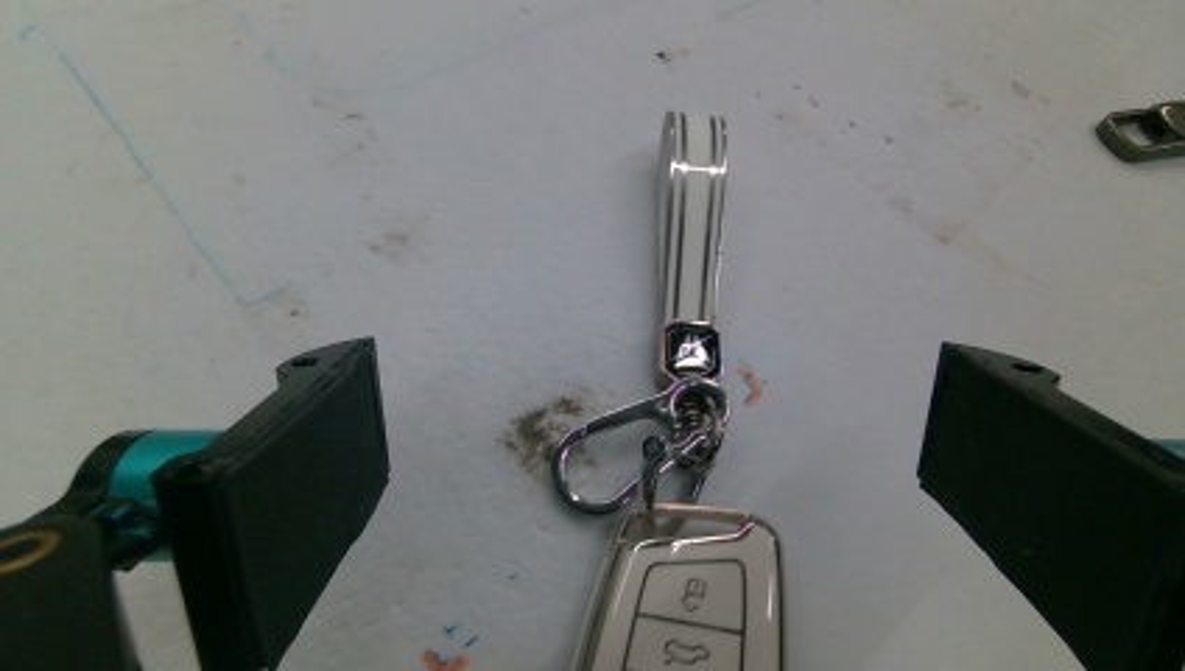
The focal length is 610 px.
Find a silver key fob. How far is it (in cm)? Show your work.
Position in the image: (686, 613)
Edges: (599, 587), (781, 587)
Size in the image = 781 - 599 = 182 px
Physical size: about 4.1 cm
Distance from the camera = focal length * physical size / size in the image = 610 * 4.1 / 182 = 13.7 cm
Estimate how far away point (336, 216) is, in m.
0.181
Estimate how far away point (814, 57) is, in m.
0.241
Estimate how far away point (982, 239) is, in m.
0.200
